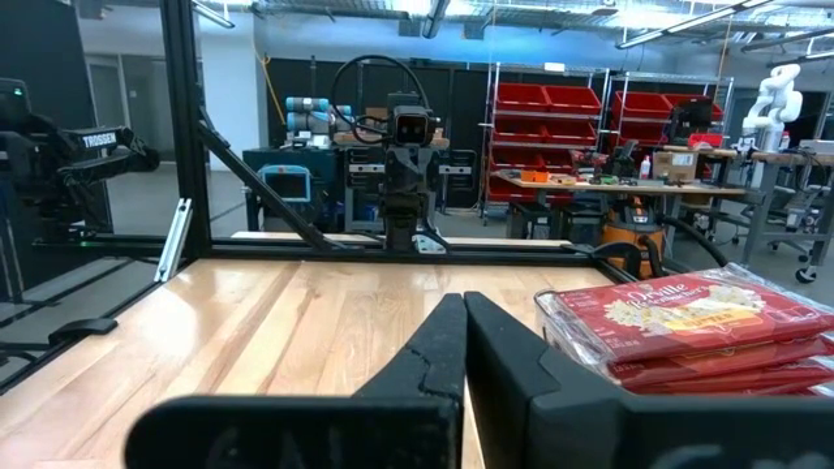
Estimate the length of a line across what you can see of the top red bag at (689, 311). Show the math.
Real span ≈ 17.9 cm
Opposite edges: (546, 332), (800, 296)
Span in pixels = √((800 − 546)² + (332 − 296)²) = 257 px
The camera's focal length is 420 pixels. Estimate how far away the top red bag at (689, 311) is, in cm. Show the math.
Depth = focal length × real span / span in pixels = 420 × 17.9 / 257 = 29.3 cm
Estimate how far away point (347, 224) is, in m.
2.891
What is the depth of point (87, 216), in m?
0.728
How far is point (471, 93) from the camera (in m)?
4.561
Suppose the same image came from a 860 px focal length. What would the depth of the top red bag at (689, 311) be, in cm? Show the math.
Depth = focal length × real span / span in pixels = 860 × 17.9 / 257 = 59.9 cm
